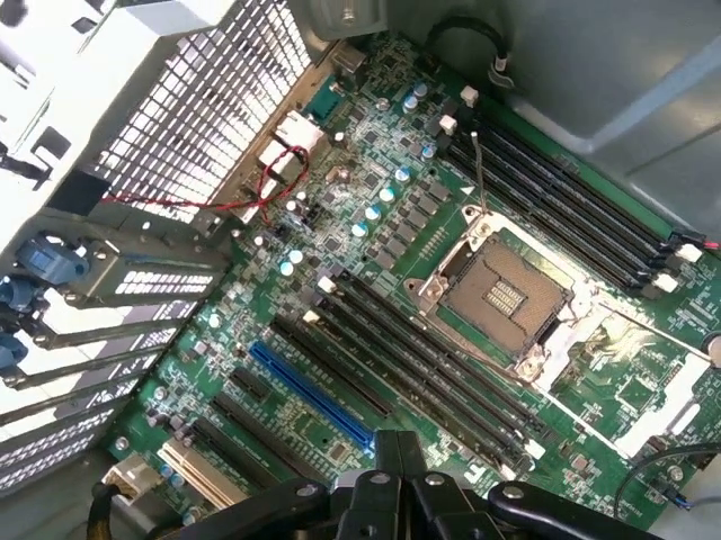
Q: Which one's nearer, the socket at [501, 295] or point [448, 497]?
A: Point [448, 497]
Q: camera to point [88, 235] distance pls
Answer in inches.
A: ~6.8 in
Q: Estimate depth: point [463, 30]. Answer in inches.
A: ~8.9 in
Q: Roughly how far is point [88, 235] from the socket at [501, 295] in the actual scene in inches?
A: ~8.3 in
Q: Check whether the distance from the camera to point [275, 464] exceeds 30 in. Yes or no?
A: No
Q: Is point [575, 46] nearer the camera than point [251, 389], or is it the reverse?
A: Point [575, 46]
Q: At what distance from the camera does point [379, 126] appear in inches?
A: ~10.7 in
